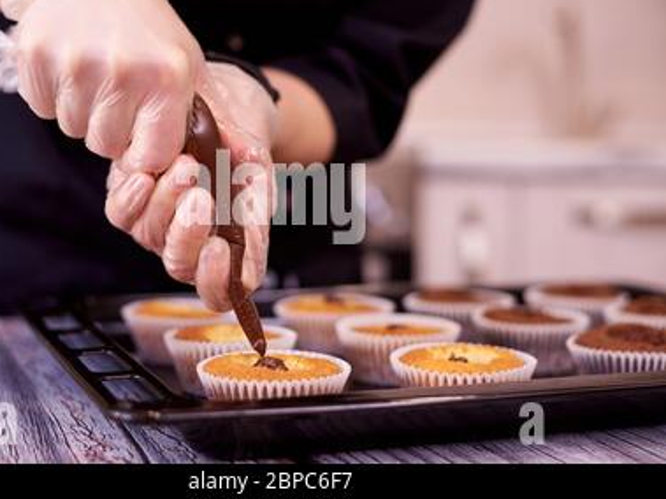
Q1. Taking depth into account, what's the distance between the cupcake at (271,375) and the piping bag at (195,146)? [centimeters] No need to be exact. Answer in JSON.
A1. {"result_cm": 11}

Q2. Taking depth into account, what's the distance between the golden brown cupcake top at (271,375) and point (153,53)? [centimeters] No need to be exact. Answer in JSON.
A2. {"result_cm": 16}

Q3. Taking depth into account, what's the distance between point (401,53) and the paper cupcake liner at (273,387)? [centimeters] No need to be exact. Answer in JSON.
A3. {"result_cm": 37}

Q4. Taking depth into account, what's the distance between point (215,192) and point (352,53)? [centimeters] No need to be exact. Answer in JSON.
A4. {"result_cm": 34}

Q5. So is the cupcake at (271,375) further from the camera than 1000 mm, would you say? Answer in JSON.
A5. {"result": false}

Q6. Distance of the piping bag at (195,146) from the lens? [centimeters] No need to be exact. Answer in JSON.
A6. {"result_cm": 66}

